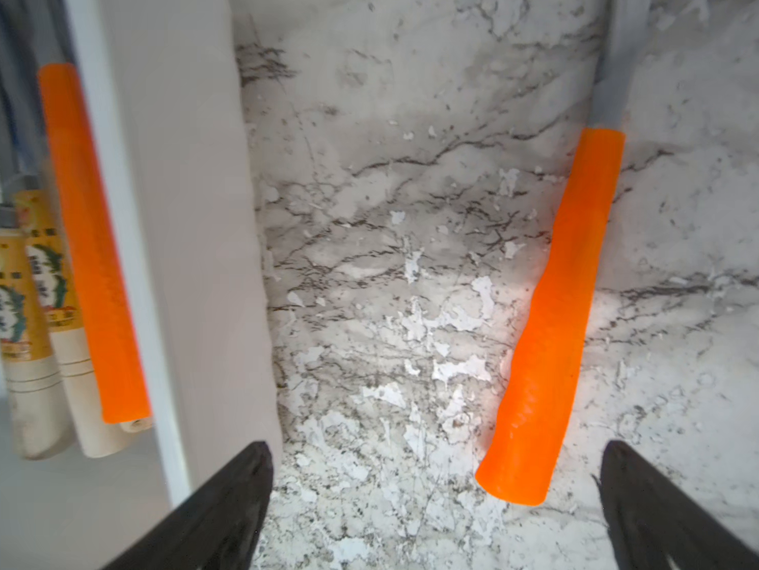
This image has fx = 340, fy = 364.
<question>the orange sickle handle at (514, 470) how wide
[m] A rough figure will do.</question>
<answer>0.02 meters</answer>
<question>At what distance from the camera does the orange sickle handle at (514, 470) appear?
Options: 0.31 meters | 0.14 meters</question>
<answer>0.14 meters</answer>
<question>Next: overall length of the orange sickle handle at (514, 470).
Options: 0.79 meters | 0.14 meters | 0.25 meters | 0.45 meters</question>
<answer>0.14 meters</answer>
